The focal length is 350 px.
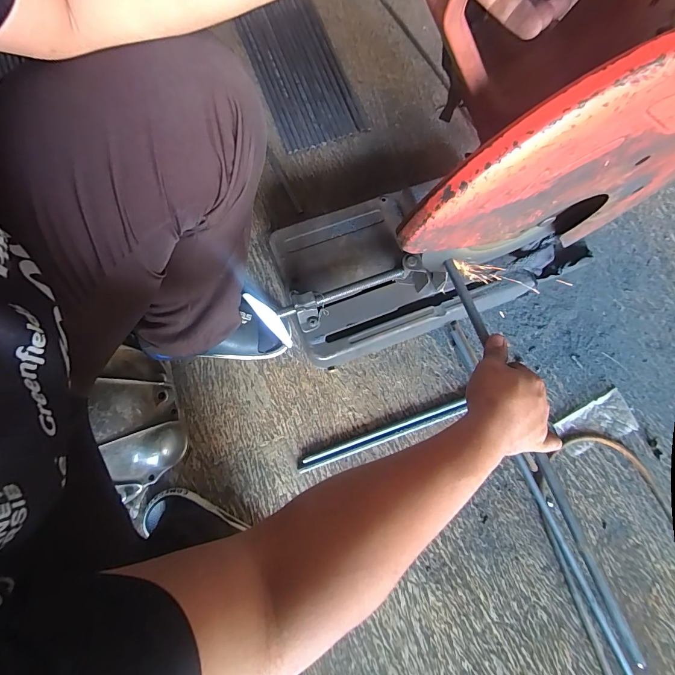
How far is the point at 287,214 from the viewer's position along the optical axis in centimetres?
71.5

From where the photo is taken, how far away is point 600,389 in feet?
2.159

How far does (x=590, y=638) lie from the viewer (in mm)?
565

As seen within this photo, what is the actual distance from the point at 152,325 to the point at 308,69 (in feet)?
2.126

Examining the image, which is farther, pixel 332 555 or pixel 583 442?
pixel 583 442

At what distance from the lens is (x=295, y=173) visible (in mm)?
733

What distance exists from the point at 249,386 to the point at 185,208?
394mm

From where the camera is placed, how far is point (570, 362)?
67.0 cm

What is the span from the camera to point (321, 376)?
649 mm

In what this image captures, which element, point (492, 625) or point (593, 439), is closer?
point (492, 625)

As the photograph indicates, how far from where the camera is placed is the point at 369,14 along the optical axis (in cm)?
81.6

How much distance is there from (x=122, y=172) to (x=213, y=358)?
0.416 meters

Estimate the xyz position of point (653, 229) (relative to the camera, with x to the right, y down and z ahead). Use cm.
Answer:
(65.3, -22.3, 73.2)

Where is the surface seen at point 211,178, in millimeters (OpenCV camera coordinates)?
(-106, -134, 299)

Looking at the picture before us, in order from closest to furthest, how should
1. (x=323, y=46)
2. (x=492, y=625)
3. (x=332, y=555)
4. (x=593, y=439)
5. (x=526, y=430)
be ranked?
(x=332, y=555) → (x=526, y=430) → (x=492, y=625) → (x=593, y=439) → (x=323, y=46)

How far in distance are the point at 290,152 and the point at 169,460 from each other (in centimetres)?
62.6

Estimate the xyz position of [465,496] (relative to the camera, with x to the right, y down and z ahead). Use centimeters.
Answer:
(10.6, 13.1, 29.3)

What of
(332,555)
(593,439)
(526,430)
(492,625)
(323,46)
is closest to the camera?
(332,555)

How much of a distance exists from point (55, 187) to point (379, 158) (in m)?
0.615

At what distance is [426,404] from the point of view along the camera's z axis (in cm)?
64.2

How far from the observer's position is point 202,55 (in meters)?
0.273

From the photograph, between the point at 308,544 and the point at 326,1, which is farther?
the point at 326,1

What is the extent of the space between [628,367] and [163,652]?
2.675 feet
